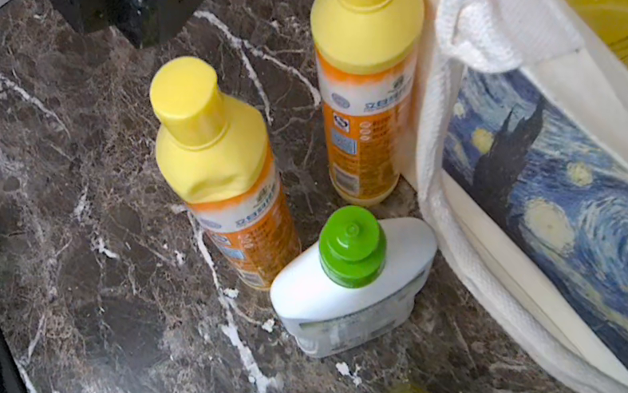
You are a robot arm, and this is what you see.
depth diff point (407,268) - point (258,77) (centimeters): -22.4
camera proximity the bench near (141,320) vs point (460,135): point (460,135)
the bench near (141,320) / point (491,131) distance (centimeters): 29.0
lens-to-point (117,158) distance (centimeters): 47.5
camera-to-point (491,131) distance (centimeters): 30.1
